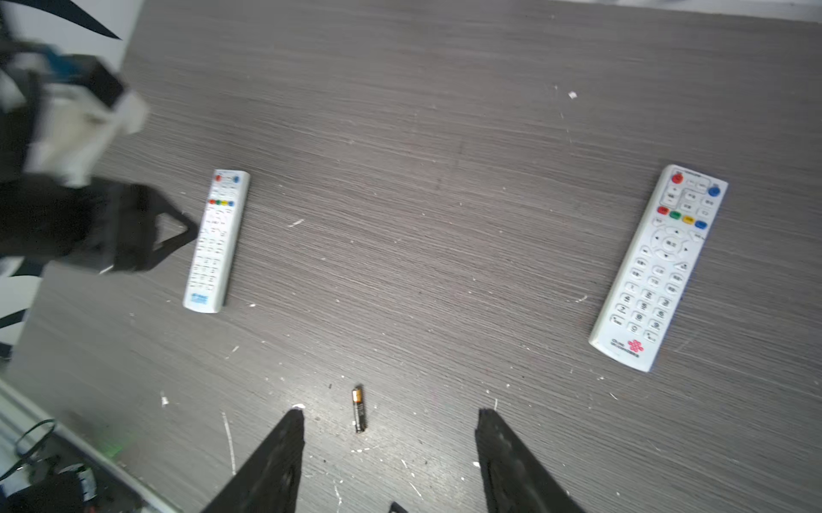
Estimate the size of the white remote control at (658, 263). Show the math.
True span ~ 18.3 cm
Edges: (616, 360), (699, 173)
Span in the image = sqrt((699 - 616)**2 + (360 - 173)**2) = 205 px
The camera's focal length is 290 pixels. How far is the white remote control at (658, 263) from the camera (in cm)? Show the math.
Distance from the camera = focal length * true span / span in the image = 290 * 18.3 / 205 = 25.9 cm
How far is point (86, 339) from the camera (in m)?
0.445
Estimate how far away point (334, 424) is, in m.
0.338
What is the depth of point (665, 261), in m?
0.264
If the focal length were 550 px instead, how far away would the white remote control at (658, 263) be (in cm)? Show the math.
Distance from the camera = focal length * true span / span in the image = 550 * 18.3 / 205 = 49.1 cm
